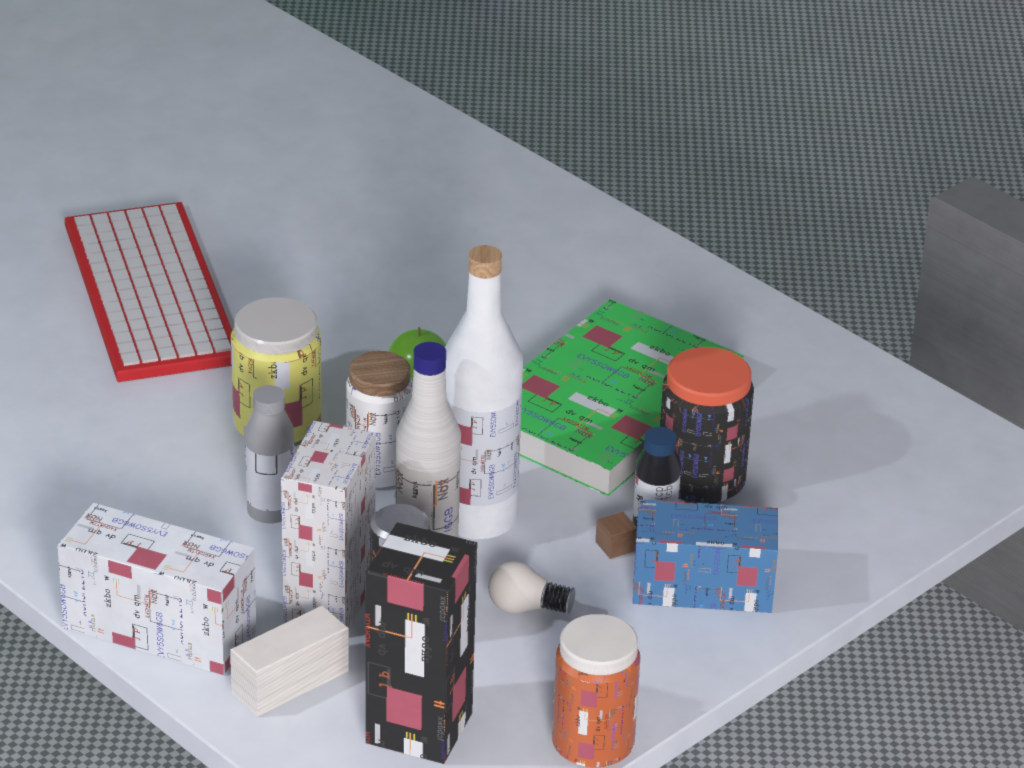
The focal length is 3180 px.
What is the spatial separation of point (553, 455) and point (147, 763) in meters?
1.205

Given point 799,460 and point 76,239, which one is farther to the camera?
point 76,239

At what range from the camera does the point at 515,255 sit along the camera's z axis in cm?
344.2

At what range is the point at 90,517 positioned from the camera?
289.2 centimetres

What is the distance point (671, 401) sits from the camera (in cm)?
304.1

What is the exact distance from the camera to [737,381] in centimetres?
303.5

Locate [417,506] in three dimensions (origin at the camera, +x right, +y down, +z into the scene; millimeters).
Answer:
(-88, 114, 2960)

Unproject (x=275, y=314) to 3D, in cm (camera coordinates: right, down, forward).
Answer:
(-23.2, -6.8, 311.6)

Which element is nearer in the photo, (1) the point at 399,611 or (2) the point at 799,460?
(1) the point at 399,611

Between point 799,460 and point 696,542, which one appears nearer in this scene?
point 696,542

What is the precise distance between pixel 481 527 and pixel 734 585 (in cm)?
25.5

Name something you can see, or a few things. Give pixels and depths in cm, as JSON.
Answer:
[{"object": "bulb", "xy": [527, 590], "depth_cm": 292.5}, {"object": "jar", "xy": [379, 404], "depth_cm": 303.5}]

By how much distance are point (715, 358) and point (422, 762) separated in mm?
529

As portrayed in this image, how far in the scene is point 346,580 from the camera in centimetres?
288.2

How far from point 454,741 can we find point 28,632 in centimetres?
165.0

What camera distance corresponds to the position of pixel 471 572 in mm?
2728

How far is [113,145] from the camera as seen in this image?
3.602 meters

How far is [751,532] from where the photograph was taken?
2.941 meters
